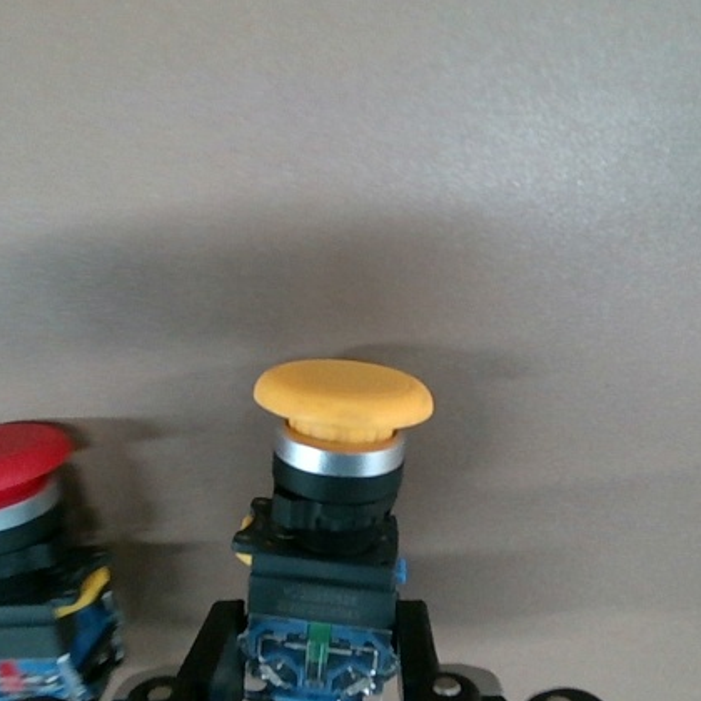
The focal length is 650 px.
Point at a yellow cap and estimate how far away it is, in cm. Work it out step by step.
Position in the image: (341, 401)
Edge pixels: (253, 394), (433, 410)
Span in pixels = √((433 - 253)² + (410 - 394)²) = 181 px
Actual span ≈ 3.9 cm
Depth = focal length · actual span / span in pixels = 650 · 3.9 / 181 = 14.0 cm
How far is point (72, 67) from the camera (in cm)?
15.1
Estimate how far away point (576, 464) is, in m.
0.168
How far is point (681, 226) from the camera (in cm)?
15.1
